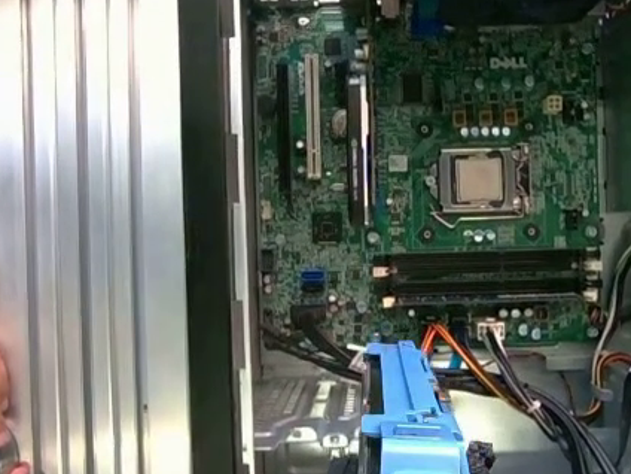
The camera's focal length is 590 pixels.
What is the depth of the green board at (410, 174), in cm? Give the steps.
True span ≈ 24.3 cm
Endpoints: (258, 178), (597, 170)
Span in pixels = √((597 − 258)² + (178 − 170)²) = 339 px
Distance from the camera = focal length × true span ÷ span in pixels = 590 × 24.3 ÷ 339 = 42.3 cm
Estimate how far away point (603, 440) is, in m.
0.376
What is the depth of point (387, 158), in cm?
42.0
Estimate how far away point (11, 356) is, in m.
0.441
